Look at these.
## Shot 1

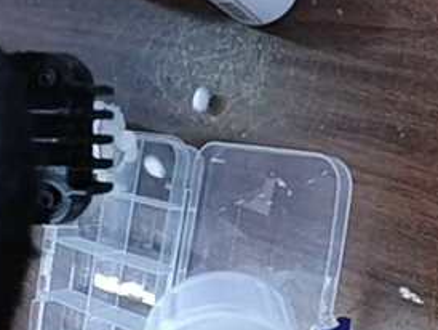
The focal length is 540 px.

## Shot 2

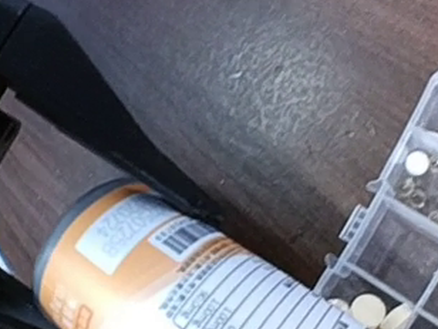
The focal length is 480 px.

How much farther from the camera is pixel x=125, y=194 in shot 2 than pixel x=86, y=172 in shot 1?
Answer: 2.3 cm
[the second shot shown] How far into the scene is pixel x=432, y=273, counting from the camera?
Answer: 15.0 cm
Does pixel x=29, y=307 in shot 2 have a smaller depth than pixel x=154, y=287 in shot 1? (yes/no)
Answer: Yes
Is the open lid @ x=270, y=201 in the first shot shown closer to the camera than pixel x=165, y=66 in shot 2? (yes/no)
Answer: Yes
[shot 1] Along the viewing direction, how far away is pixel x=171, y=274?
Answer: 21.6 cm
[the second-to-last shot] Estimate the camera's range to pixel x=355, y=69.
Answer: 18.9 cm
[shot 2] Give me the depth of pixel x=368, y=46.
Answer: 18.5 cm
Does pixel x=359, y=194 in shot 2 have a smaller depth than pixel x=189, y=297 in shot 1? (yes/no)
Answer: No
